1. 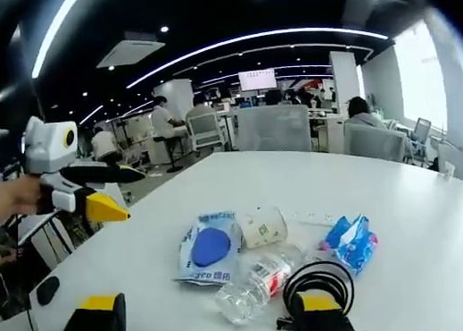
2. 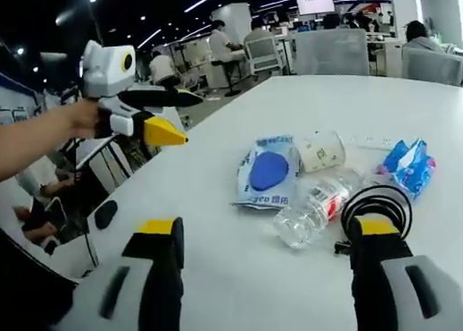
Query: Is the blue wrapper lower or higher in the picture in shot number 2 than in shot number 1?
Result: higher
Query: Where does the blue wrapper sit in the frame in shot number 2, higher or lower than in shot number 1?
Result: higher
